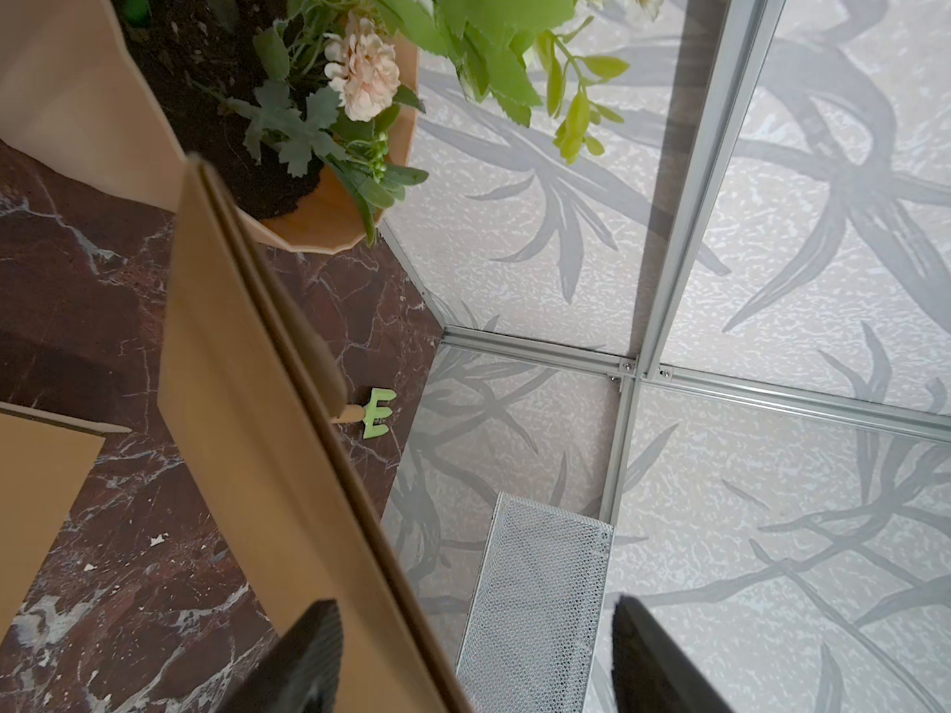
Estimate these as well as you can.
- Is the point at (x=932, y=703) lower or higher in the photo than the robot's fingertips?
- lower
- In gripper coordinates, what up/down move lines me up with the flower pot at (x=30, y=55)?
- up: 114 millimetres
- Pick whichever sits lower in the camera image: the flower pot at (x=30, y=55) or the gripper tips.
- the gripper tips
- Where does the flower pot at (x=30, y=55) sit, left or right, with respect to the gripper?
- left
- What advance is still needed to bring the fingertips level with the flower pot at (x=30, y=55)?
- about 128 millimetres
